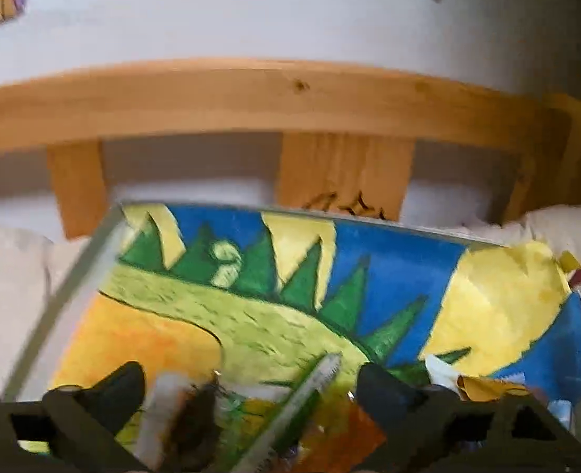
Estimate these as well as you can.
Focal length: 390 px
[INFO] camera range to the painted board at 354,287: 26.8cm.
[INFO] sensor-to-spot at pixel 233,41 distance: 31.2cm.
[INFO] which farther the spot at pixel 394,472 or the wooden bed rail at 196,103: The wooden bed rail at 196,103.
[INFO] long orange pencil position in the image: Not in this picture.
